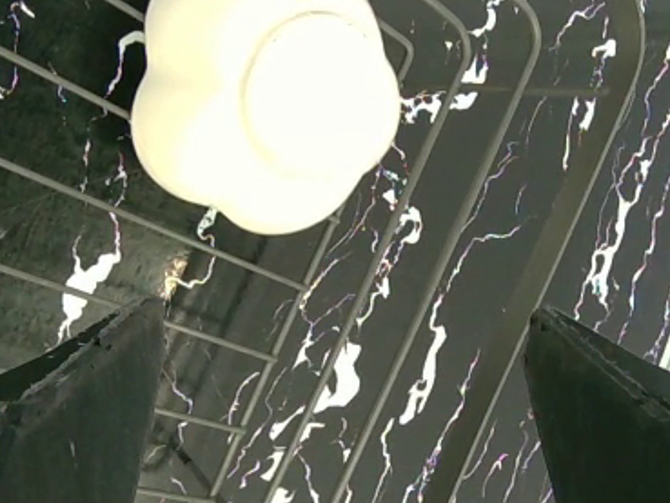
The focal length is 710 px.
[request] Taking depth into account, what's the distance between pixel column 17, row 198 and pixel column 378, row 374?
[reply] 18.1cm.
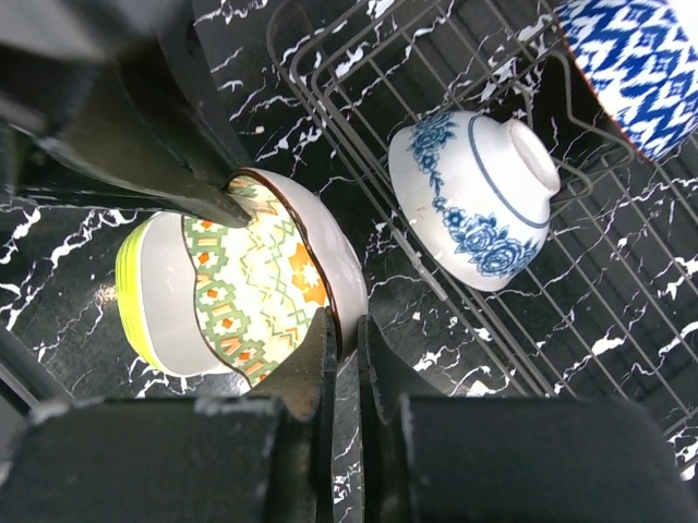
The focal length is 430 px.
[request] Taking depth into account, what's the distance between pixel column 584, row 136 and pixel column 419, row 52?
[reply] 14.2cm.
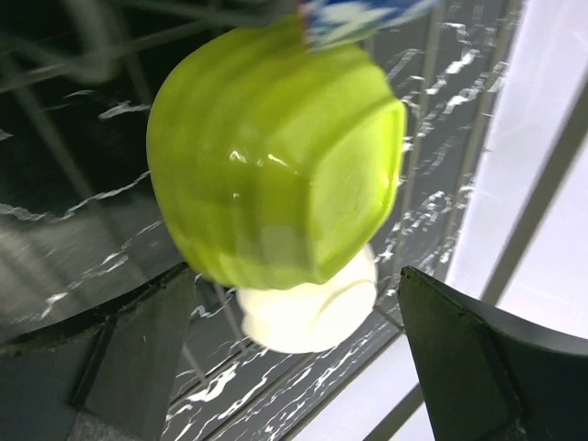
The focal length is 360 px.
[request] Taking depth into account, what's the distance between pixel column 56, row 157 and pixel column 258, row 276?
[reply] 8.4cm.
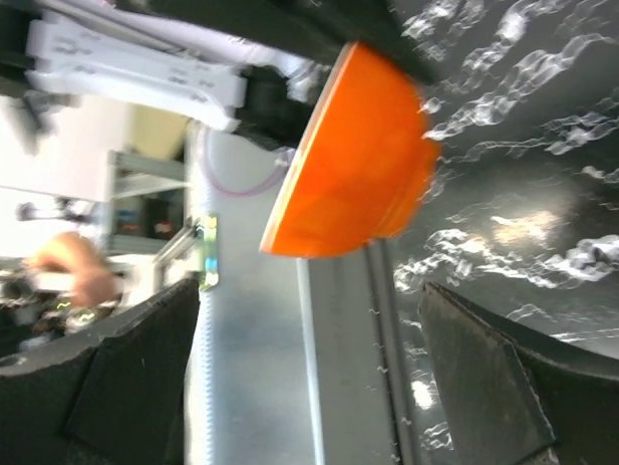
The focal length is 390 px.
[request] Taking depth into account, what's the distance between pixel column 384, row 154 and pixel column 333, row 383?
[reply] 38.5cm.
